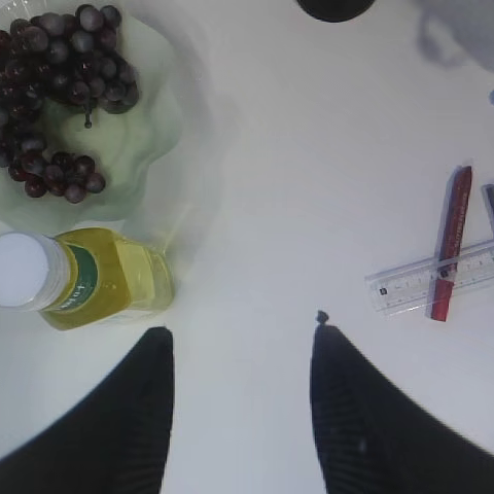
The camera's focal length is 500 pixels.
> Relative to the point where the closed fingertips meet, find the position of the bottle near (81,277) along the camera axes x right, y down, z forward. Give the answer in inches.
(-3.4, -0.2, 6.5)
